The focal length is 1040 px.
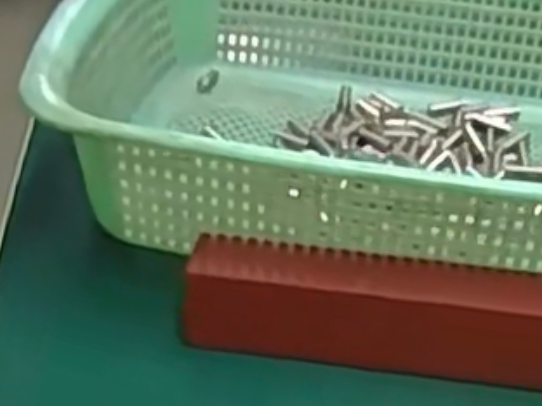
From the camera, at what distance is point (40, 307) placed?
41.9 cm

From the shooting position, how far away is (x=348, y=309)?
0.39 meters

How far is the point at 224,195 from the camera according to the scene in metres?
0.40

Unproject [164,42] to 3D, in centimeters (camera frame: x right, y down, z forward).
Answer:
(-5.5, -8.3, 54.6)

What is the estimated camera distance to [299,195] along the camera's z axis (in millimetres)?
395

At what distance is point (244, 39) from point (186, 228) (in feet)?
0.61

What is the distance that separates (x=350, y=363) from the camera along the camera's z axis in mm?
407

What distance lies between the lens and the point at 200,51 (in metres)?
0.57

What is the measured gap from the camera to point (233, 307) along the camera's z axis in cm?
39.9

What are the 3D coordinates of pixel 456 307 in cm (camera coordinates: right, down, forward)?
(6.9, 3.9, 38.3)

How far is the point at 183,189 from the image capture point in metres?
0.41

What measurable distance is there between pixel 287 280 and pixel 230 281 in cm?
2.2

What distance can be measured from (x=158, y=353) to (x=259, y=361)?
40 mm

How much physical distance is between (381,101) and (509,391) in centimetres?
20.4

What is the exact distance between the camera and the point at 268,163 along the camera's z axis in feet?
1.25

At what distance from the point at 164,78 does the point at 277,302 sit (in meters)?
0.20

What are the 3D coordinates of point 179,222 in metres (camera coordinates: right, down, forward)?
(-0.036, 0.008, 0.418)

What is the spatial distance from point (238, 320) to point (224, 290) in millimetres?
17
